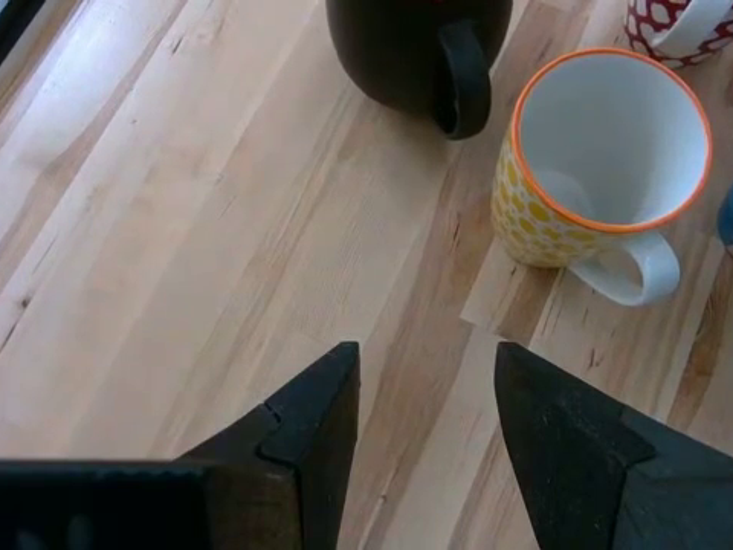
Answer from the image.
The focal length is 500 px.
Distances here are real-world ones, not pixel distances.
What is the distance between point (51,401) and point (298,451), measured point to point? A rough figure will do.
31 cm.
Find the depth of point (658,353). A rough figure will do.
28 cm.
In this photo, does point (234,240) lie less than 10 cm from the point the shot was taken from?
Nope.
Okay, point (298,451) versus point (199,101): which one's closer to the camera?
Point (298,451).
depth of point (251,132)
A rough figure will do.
33 cm.
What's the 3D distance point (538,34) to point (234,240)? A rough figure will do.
25 cm.
